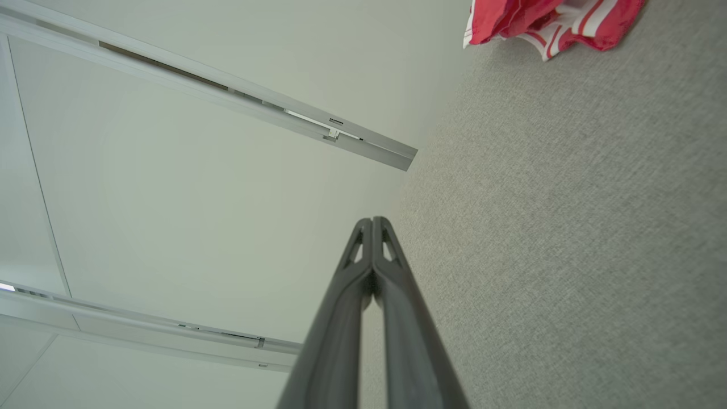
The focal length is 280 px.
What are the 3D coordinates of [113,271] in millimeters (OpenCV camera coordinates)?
(-933, 255, 1007)

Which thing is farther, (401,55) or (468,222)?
(401,55)

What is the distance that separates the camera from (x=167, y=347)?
120.6cm

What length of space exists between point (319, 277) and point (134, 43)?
85.5cm

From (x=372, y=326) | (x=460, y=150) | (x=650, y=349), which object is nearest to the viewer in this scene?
(x=650, y=349)

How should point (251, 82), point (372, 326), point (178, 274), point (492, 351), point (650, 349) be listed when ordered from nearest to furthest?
point (650, 349)
point (492, 351)
point (372, 326)
point (251, 82)
point (178, 274)

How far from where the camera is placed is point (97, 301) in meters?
1.072

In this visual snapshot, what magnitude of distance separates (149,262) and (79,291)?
0.312m

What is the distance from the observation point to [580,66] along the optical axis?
0.192 metres

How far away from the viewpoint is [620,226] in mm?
143

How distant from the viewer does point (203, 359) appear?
117.3 cm

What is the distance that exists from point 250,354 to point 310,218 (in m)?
0.779

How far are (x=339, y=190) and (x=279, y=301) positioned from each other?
0.583 metres

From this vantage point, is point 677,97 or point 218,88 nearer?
point 677,97

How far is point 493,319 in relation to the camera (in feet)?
0.650

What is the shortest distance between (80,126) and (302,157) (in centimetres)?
59.1

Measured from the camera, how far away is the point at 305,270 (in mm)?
1030

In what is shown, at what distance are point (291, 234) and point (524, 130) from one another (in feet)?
2.673

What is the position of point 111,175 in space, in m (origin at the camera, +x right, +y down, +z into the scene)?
(-0.740, -0.078, 0.793)

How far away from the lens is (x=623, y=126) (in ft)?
0.505

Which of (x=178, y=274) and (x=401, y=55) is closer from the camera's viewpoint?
(x=401, y=55)

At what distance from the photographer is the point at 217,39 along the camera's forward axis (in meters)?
0.611

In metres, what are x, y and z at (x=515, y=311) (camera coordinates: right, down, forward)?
(0.100, 0.072, 0.185)
